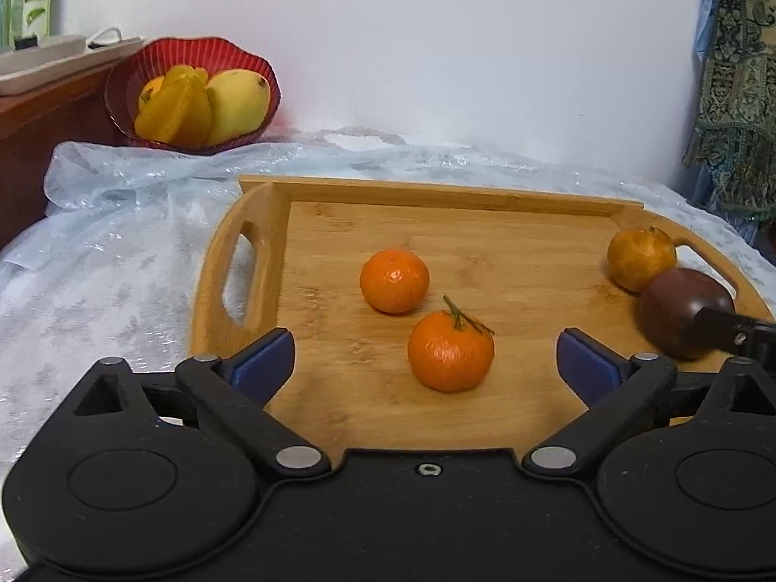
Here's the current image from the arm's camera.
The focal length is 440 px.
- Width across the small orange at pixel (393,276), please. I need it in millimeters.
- 37mm
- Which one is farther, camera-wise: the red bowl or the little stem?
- the red bowl
